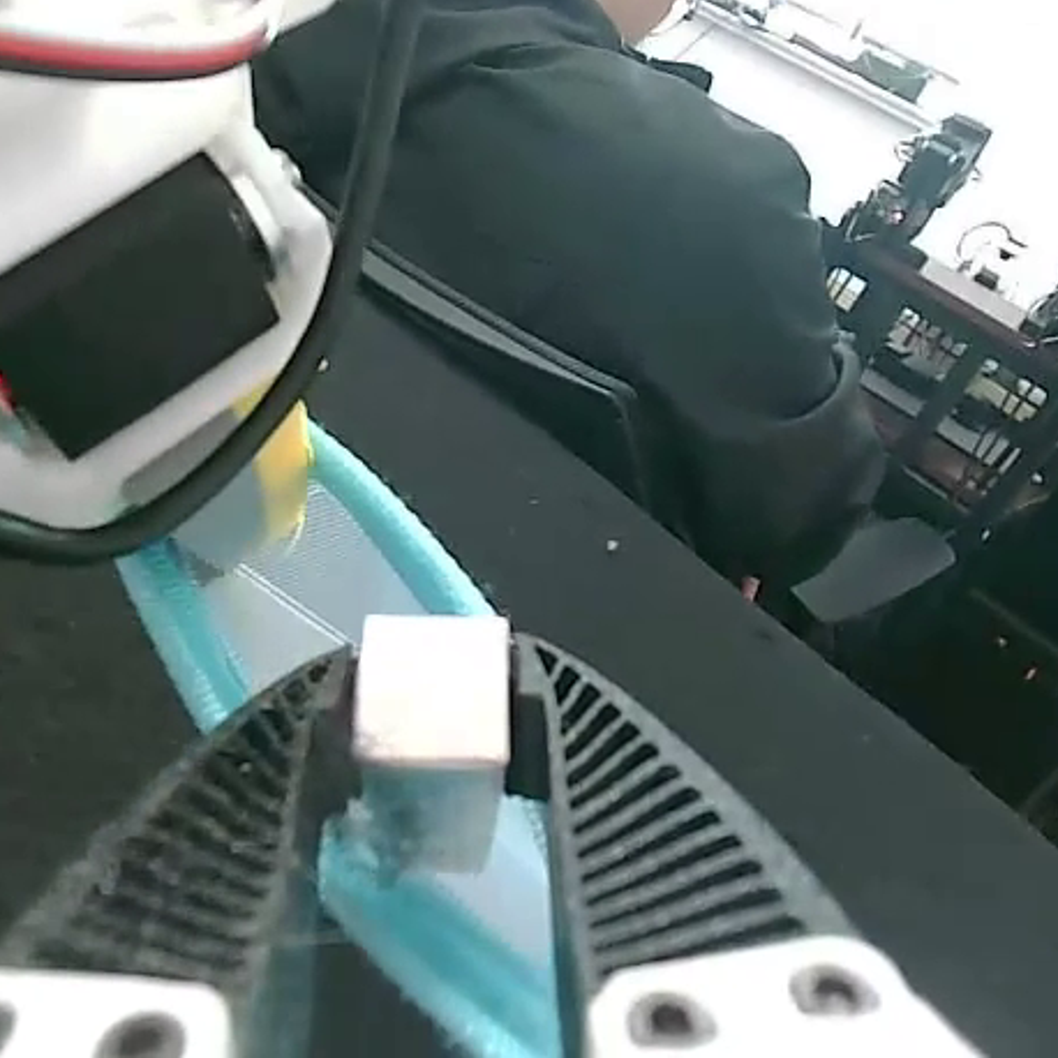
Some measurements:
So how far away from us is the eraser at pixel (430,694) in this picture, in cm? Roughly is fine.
12 centimeters

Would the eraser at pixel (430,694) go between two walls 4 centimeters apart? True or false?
true

